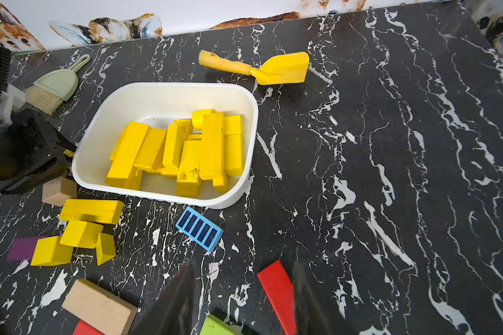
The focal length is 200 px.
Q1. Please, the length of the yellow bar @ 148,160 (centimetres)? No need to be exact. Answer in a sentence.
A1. Measured end to end, the yellow bar @ 148,160 is approximately 6 centimetres.

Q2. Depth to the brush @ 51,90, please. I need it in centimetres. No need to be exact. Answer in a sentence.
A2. The distance from the camera to the brush @ 51,90 is 44 centimetres.

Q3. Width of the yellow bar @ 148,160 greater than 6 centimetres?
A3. No.

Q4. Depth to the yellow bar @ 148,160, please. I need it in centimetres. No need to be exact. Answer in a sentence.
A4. In this image, the depth of the yellow bar @ 148,160 is roughly 28 centimetres.

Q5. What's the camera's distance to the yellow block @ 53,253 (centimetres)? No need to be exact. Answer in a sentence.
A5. The distance between the lens and the yellow block @ 53,253 is 26 centimetres.

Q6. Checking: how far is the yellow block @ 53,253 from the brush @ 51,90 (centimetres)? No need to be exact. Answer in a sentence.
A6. The Euclidean distance from the yellow block @ 53,253 to the brush @ 51,90 measures 35 centimetres.

